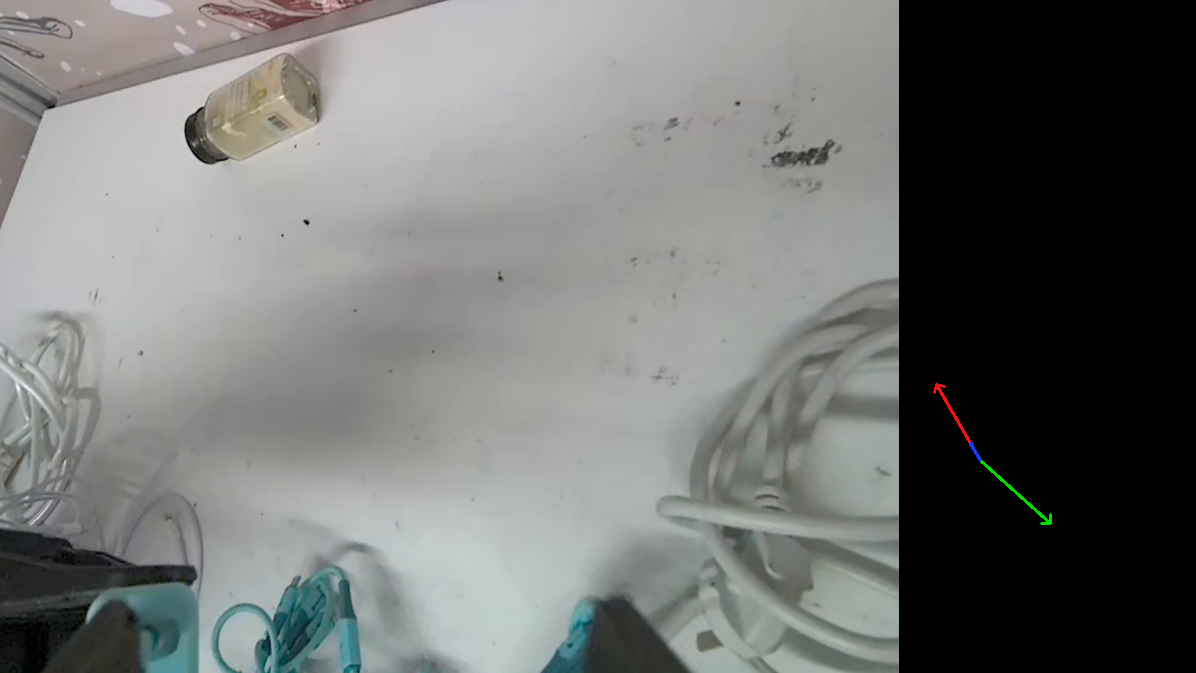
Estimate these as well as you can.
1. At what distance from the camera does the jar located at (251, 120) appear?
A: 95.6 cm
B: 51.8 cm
B
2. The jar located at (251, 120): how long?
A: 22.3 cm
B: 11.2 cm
B
